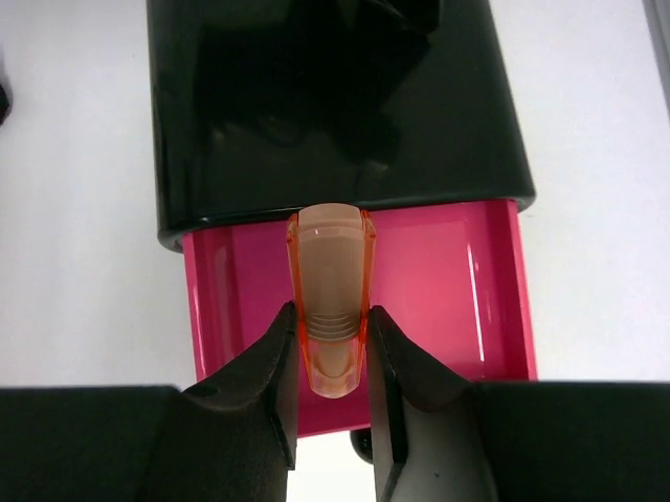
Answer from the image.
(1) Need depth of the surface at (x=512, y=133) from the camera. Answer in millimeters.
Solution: About 209 mm
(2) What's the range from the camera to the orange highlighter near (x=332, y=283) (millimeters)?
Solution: About 122 mm
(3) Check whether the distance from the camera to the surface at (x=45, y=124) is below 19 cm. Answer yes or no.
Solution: No
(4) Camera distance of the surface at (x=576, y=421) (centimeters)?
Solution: About 3.3 cm
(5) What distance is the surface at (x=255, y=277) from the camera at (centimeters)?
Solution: About 21.7 cm
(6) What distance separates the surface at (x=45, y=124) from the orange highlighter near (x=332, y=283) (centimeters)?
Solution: About 36.7 cm
